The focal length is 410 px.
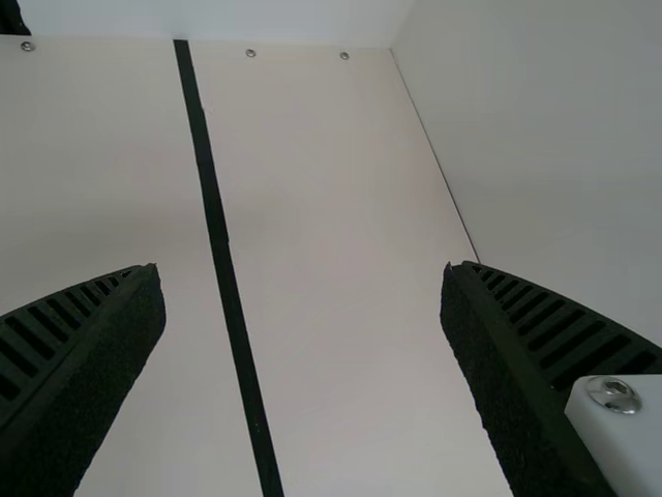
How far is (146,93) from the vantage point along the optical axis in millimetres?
479

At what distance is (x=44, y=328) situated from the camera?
81mm

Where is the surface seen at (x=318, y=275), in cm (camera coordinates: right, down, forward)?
(-1.5, 3.1, 45.0)

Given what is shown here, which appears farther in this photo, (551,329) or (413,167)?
(413,167)

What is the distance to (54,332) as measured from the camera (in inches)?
3.27

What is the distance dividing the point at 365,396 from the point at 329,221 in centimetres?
19.9

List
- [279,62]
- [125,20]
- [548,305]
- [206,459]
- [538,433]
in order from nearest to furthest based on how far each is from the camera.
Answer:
[538,433] → [548,305] → [206,459] → [125,20] → [279,62]

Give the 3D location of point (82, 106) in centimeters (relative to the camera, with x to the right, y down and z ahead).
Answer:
(-27.9, -15.8, 45.0)

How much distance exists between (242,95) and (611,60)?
0.398 metres

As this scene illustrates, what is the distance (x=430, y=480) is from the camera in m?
0.397

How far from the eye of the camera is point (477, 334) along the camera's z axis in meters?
0.089

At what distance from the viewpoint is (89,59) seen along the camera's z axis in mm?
476

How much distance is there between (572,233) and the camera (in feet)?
1.336

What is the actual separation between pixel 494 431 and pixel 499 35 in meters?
0.488

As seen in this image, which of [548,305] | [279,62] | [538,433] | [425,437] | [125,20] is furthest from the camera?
[279,62]

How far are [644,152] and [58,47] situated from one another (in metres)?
0.619

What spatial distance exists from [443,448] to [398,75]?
20.32 inches

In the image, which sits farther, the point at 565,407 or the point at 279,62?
the point at 279,62

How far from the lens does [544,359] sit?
75 millimetres

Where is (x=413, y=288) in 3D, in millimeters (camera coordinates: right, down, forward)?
(96, 48, 480)

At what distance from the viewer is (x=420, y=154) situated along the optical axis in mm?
569

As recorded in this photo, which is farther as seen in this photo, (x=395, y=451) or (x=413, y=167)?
(x=413, y=167)

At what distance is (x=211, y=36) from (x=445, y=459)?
22.89 inches
